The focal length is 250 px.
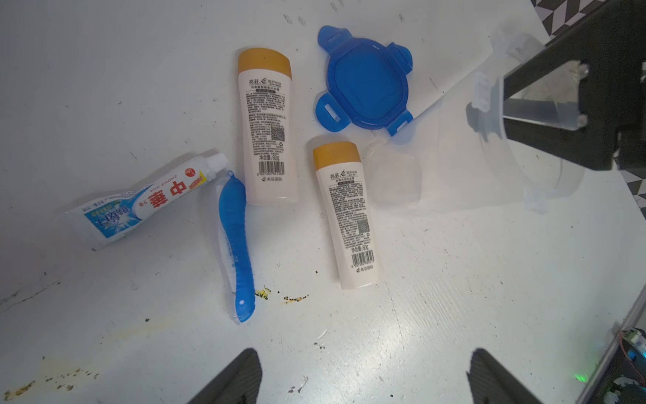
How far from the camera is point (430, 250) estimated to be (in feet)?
0.799

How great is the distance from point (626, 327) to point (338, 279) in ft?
1.333

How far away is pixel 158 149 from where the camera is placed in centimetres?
21.3

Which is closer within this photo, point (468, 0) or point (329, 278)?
point (329, 278)

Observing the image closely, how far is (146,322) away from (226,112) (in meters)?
0.162

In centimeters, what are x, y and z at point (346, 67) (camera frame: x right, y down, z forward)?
(2.5, -12.2, 24.7)

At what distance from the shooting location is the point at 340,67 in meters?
0.245

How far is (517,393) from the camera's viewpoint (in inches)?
2.39

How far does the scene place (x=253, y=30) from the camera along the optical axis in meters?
0.244

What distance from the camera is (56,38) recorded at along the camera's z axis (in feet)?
0.698

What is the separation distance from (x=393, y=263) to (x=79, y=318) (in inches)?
9.34

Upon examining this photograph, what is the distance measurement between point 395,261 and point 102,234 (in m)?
0.229

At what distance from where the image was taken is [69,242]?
0.193 m

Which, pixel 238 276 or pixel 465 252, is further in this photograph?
pixel 465 252

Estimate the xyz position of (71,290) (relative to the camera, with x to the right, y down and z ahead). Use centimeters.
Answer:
(-16.7, 5.6, 18.8)

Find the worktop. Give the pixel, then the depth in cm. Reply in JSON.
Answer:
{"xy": [399, 323], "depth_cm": 22.5}

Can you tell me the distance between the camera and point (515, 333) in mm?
247
